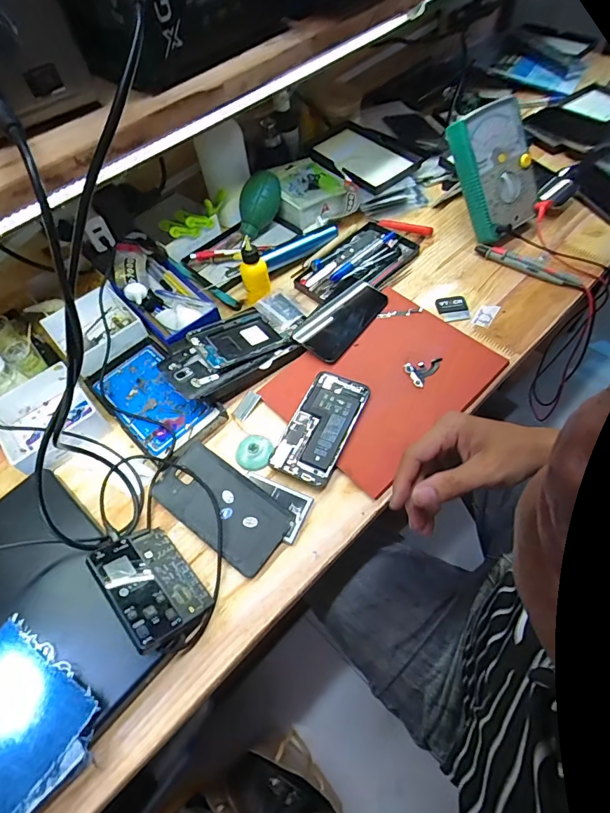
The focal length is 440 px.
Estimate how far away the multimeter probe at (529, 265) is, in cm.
61.8
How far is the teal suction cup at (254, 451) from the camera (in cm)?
50.2
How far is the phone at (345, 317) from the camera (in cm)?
58.1
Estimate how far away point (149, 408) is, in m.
0.537
